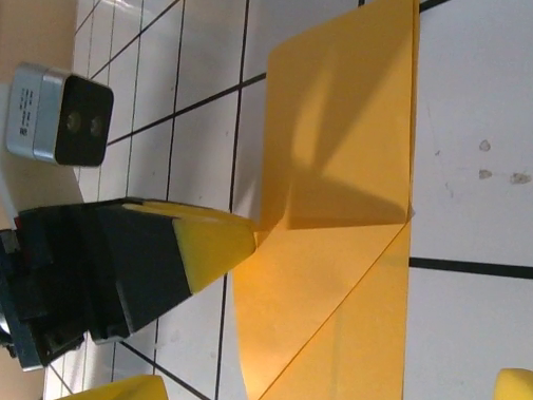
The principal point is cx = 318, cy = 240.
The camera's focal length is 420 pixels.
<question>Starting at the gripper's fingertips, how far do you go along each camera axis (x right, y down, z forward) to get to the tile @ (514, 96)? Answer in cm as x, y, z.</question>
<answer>(6.1, -8.1, 4.1)</answer>
